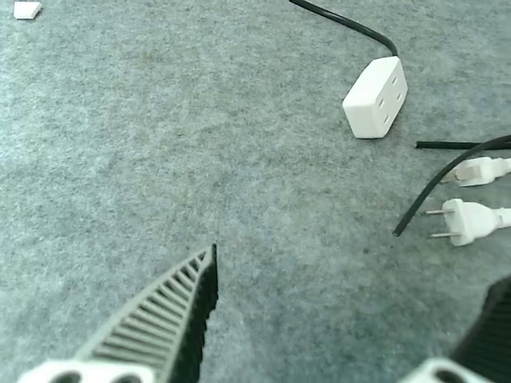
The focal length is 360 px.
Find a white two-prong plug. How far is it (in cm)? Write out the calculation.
Position in the image: (471, 221)
Opposite edges: (466, 202), (474, 240)
Size in the image = sqrt((474 - 466)^2 + (240 - 202)^2) = 39 px
Actual size ≈ 1.7 cm
Distance = focal length * actual size / size in the image = 360 * 1.7 / 39 = 15.7 cm
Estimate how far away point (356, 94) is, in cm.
18.6
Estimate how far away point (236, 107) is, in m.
0.214
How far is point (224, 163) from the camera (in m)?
0.200
